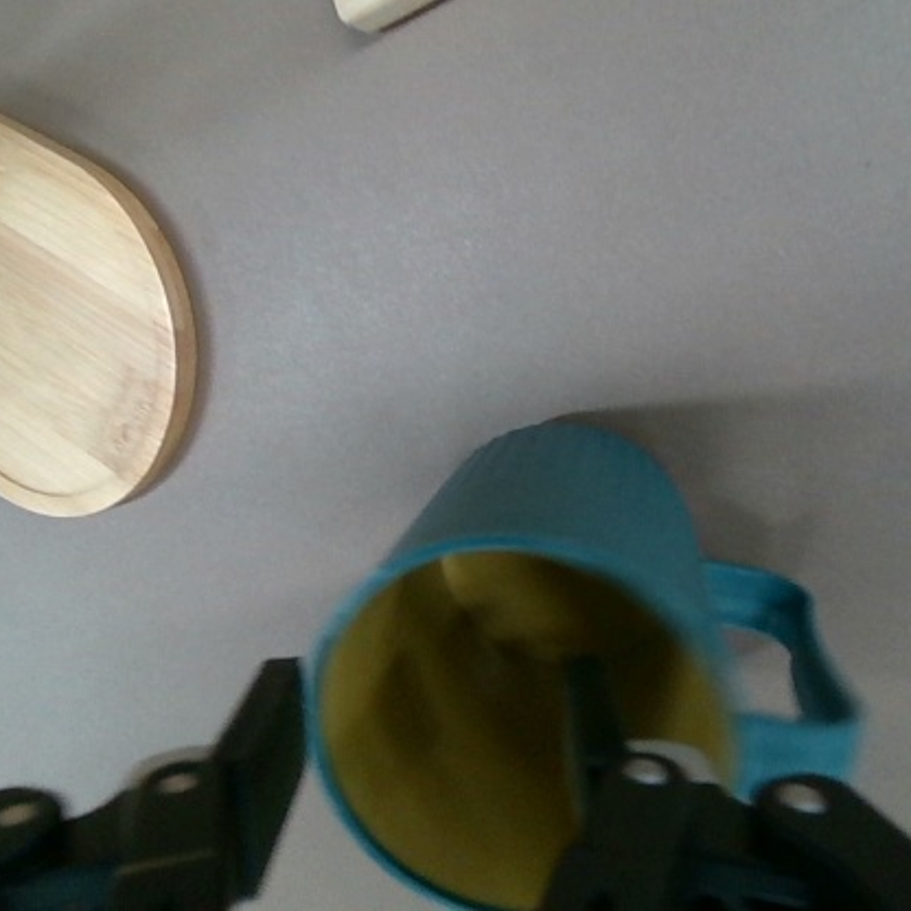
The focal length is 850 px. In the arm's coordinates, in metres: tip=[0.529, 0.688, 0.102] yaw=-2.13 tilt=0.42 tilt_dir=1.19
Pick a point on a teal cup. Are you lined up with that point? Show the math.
Teal cup: pixel (434, 715)
Spot straight below the gripper: (565, 548)
Offset right in the image ≈ -0.016 m
Offset up in the image ≈ -0.024 m
Image right, in the arm's axes = (cos(yaw), sin(yaw)) = (cos(-2.13), sin(-2.13)) = (-0.531, -0.848)
Image up, in the arm's axes = (-sin(yaw), cos(yaw)) = (0.848, -0.531)
Move = offset right · image right + offset up · image up = -0.016 · (-0.531, -0.848) + (-0.024) · (0.848, -0.531) = (-0.012, 0.026) m
New position = tip + move = (0.529, 0.688) + (-0.012, 0.026) = (0.517, 0.714) m
Distance to move = √((-0.012)² + 0.026²) = 0.029 m
Lined up (within 0.02 m)? 0.029 ≥ 0.02, so no
